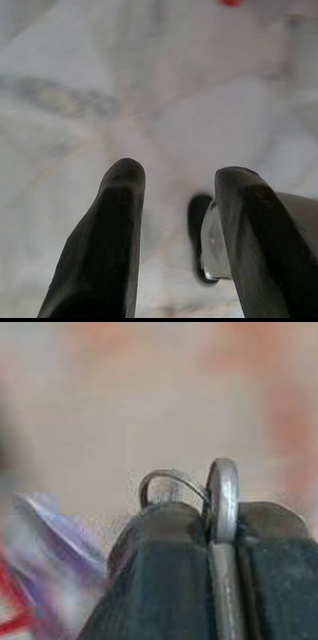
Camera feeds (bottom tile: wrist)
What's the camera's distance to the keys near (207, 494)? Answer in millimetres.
Approximately 92 millimetres.
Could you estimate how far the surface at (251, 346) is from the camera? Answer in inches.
Somewhere near 11.0 inches.
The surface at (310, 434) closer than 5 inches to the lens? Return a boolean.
false
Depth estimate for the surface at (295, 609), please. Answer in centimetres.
6.3 centimetres or so.
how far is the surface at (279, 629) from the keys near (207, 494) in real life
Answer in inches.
Around 1.3 inches.
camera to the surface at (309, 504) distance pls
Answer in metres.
The depth is 0.364 metres.
